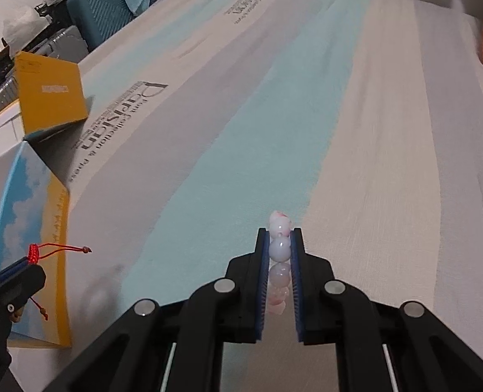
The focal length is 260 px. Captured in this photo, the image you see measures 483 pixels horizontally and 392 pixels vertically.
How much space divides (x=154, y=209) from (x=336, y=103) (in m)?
0.295

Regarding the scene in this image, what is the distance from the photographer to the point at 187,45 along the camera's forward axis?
55.4cm

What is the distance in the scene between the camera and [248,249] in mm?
245

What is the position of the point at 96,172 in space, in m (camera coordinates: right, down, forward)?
(-0.224, -0.031, 0.347)

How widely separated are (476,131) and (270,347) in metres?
0.430

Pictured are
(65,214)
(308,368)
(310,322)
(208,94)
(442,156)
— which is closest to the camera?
(310,322)

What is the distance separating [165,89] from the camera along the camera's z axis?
0.448 m

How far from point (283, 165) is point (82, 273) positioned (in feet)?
0.920

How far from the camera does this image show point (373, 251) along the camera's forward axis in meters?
0.221

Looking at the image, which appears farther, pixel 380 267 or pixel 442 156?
pixel 442 156

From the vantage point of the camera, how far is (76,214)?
0.309m

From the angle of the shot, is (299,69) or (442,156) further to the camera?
(299,69)

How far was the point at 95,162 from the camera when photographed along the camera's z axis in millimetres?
359

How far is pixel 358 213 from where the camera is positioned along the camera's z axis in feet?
0.807

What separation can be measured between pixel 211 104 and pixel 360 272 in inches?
12.65

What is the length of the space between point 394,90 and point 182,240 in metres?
0.399

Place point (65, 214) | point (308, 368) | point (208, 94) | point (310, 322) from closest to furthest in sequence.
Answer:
point (310, 322)
point (308, 368)
point (65, 214)
point (208, 94)

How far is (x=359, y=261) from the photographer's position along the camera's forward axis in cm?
21.8

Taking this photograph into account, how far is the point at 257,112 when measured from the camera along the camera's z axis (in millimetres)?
361

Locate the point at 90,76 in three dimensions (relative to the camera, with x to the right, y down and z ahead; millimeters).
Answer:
(-433, -310, 565)

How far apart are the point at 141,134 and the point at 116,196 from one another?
0.116 meters

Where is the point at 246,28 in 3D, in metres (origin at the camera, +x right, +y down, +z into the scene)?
(-0.003, -0.425, 0.558)

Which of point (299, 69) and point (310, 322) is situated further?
point (299, 69)
